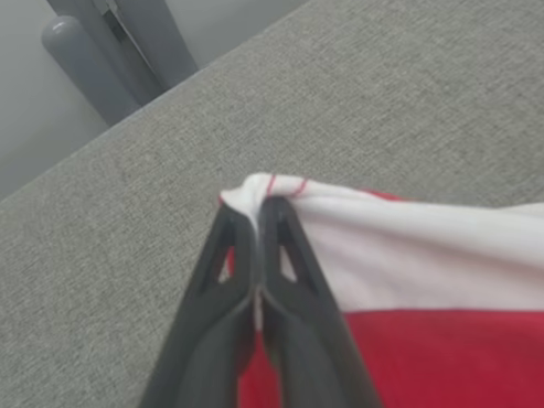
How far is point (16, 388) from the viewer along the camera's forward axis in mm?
182

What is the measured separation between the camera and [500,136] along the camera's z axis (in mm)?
185

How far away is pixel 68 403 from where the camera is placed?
0.575 feet

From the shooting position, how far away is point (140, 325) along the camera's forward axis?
18.1 centimetres

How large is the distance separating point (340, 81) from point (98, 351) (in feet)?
0.433

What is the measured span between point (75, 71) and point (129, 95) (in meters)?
0.061

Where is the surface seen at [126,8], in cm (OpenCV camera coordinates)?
(-13.1, -17.3, 46.5)

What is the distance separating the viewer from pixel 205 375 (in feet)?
0.222

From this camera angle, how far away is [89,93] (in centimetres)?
49.6

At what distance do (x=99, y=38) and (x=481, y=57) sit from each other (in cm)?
36.4

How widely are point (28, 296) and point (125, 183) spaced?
2.09 inches

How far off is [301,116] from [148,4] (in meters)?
0.324

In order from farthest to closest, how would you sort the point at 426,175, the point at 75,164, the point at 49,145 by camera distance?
1. the point at 49,145
2. the point at 75,164
3. the point at 426,175

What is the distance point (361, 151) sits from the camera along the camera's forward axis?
0.195 meters

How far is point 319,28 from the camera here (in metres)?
0.240

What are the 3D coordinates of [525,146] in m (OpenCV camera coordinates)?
(0.084, -0.019, 0.181)

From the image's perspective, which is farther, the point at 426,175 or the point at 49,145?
the point at 49,145

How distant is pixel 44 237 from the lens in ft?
0.697

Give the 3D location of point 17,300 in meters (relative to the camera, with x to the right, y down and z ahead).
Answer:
(-0.092, 0.035, 0.199)

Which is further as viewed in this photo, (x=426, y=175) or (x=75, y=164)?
(x=75, y=164)

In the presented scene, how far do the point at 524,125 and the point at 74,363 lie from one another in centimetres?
16.9

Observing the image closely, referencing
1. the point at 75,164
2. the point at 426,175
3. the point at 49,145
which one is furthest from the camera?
the point at 49,145
